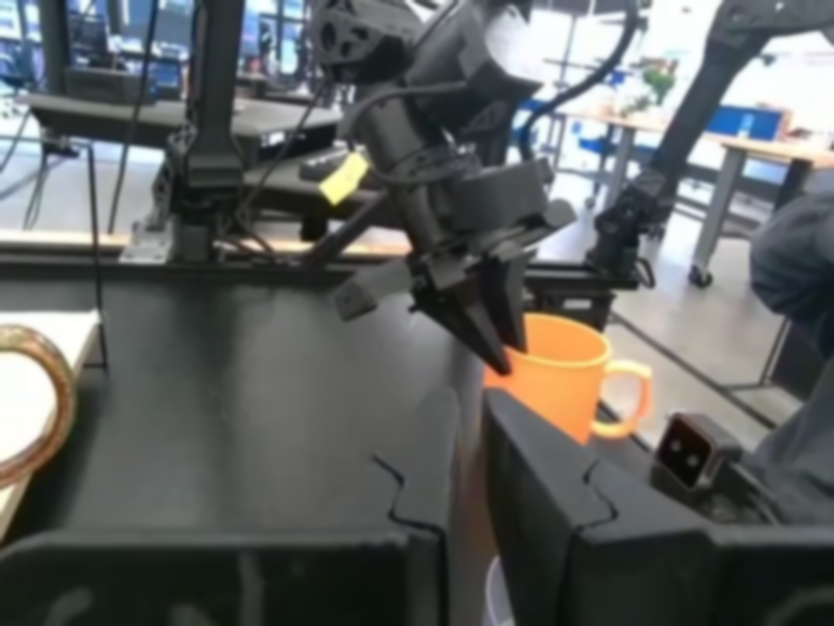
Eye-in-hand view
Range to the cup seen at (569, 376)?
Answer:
Approximately 14.3 inches.
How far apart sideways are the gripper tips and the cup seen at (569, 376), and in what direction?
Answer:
Right by 3.4 inches.
